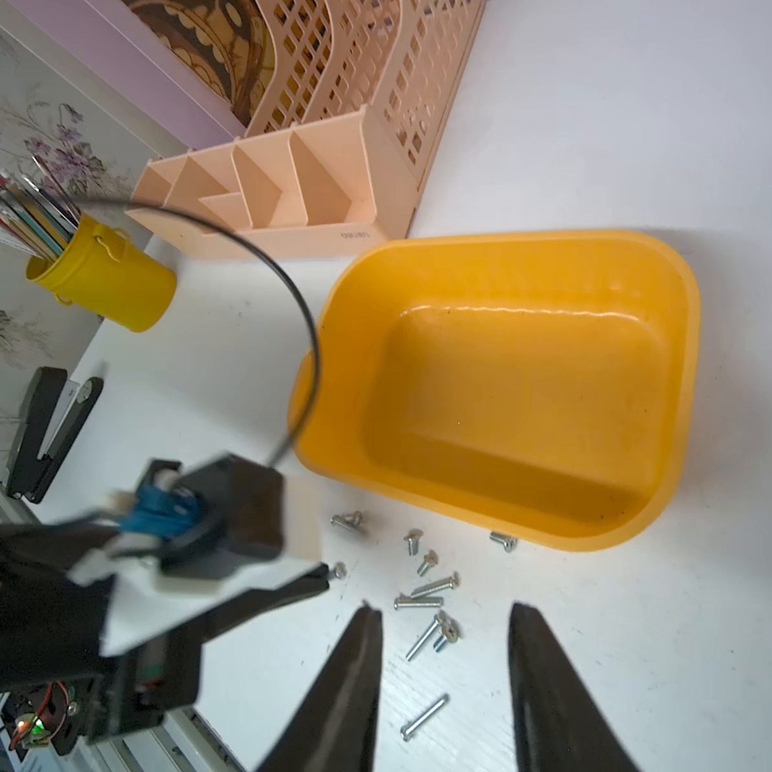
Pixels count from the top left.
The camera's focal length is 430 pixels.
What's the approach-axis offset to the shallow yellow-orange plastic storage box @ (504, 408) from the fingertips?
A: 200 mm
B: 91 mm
A: 200 mm
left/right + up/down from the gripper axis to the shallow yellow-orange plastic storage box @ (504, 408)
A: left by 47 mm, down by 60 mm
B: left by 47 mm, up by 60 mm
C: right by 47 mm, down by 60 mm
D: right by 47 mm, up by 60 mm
C: right by 47 mm, down by 60 mm
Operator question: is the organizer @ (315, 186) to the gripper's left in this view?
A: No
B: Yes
B: Yes
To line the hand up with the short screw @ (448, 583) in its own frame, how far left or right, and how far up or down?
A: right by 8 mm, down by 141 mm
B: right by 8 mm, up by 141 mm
A: right by 8 mm, down by 141 mm
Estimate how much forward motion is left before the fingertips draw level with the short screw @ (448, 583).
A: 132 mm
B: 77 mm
A: 132 mm
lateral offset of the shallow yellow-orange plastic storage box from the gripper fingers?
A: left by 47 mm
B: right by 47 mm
B: right by 47 mm
